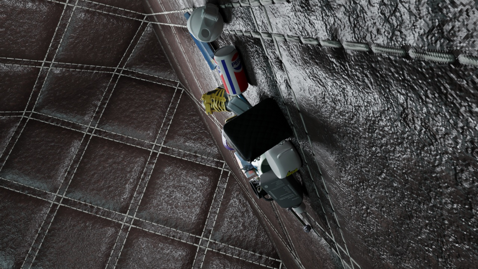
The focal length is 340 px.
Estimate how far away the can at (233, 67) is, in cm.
99.1
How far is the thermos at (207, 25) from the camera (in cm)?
99.6
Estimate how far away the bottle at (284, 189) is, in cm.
103.3
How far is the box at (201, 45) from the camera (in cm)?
125.5
